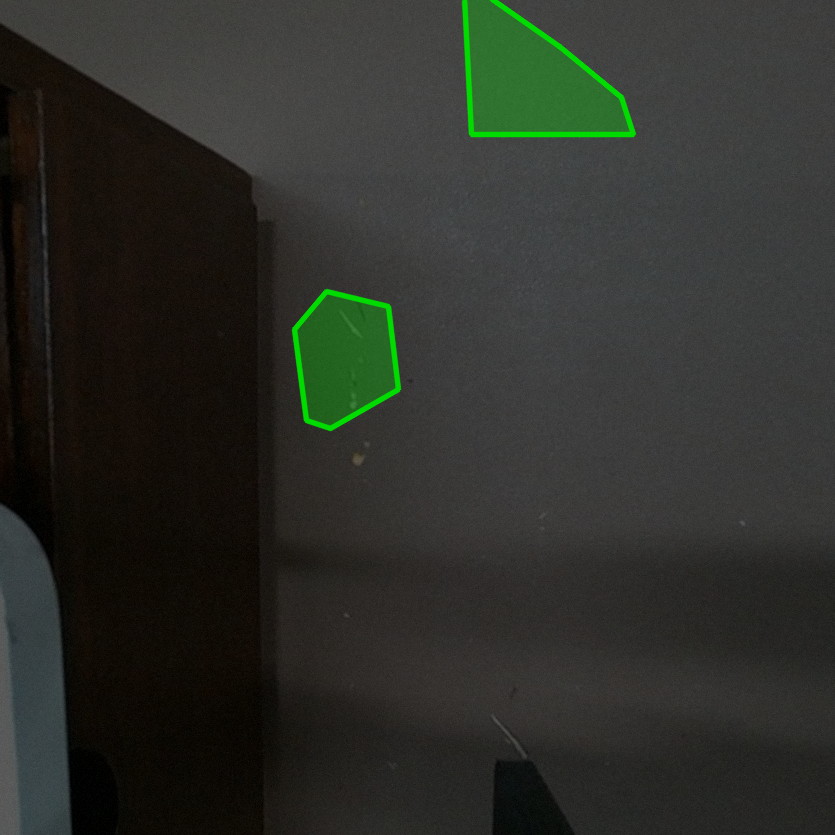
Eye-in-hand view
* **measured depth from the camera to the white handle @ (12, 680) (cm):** 11.6
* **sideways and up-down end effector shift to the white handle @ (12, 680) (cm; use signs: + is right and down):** [-3.5, -3.7]
